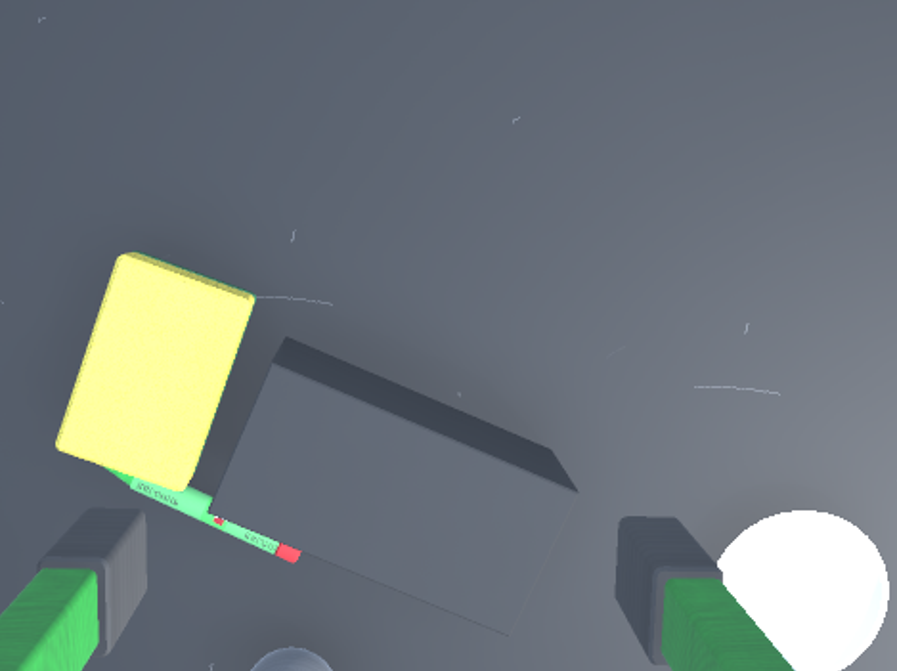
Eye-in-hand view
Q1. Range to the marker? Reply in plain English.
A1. The camera is 0.410m from the marker.

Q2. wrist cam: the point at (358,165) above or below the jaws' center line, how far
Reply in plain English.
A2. Go 0.067m up.

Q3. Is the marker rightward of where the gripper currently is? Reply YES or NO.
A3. NO.

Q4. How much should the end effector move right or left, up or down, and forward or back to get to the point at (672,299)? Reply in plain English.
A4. It needs 0.126m right, 0.009m up and 0.262m forward.

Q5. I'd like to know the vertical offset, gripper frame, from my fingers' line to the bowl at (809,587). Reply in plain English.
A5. Move 0.123m down.

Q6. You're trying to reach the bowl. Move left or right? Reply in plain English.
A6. Should be right.

